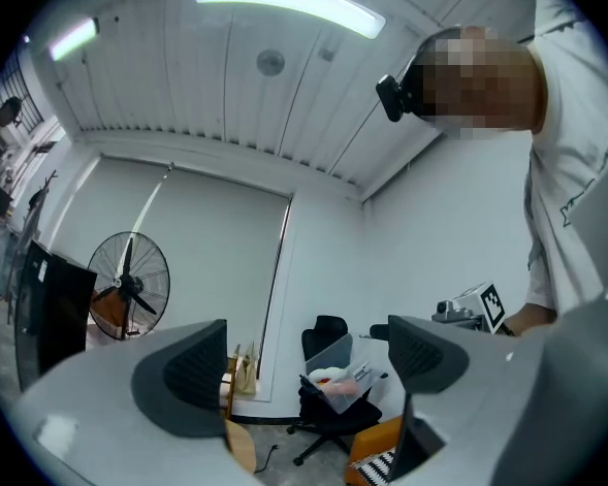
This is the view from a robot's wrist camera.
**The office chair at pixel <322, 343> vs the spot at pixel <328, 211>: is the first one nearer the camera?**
yes

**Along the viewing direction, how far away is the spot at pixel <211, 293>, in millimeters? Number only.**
1380

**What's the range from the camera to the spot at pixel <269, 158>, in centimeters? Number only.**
179.5

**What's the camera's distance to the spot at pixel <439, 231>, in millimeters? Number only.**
1028

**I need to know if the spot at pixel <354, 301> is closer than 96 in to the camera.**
yes

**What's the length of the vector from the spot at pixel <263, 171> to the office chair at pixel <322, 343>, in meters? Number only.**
1.975

